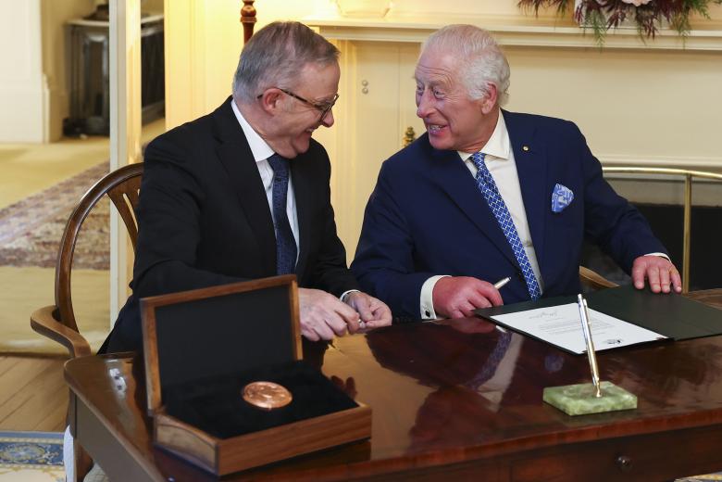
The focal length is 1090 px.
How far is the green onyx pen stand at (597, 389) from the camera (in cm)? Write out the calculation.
Opposite edges: (577, 295), (637, 407)
Actual size parallel to the image plane ≈ 21.3 cm
Size in the image = sqrt((637 - 577)^2 + (407 - 295)^2) = 127 px
Depth = focal length * actual size / size in the image = 1090 * 21.3 / 127 = 182.8 cm
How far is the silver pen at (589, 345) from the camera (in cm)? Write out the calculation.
Opposite edges: (580, 294), (598, 397)
Actual size parallel to the image plane ≈ 18.2 cm
Size in the image = sqrt((598 - 580)^2 + (397 - 294)^2) = 105 px
Depth = focal length * actual size / size in the image = 1090 * 18.2 / 105 = 188.9 cm
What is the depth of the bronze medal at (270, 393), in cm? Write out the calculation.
Opposite edges: (242, 390), (292, 400)
Actual size parallel to the image plane ≈ 7.7 cm
Size in the image = sqrt((292 - 242)^2 + (400 - 390)^2) = 51 px
Depth = focal length * actual size / size in the image = 1090 * 7.7 / 51 = 164.6 cm
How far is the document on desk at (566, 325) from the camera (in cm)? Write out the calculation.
Opposite edges: (487, 317), (666, 337)
Actual size parallel to the image plane ≈ 37.9 cm
Size in the image = sqrt((666 - 487)^2 + (337 - 317)^2) = 180 px
Depth = focal length * actual size / size in the image = 1090 * 37.9 / 180 = 229.5 cm
